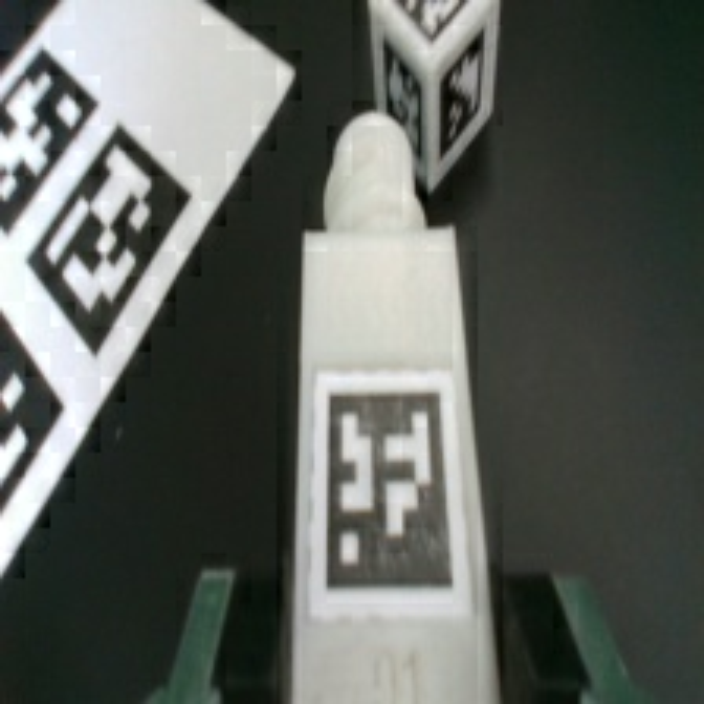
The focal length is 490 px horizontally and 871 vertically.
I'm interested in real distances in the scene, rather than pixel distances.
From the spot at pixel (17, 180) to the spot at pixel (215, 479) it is 129 mm.
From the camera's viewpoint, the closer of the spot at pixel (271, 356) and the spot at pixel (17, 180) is the spot at pixel (271, 356).
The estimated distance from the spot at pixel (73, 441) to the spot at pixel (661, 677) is 173 mm.
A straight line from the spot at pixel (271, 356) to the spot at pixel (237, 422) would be 16 mm long.
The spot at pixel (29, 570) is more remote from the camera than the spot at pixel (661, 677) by 32 mm.
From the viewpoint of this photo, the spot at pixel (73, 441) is 163 mm away.
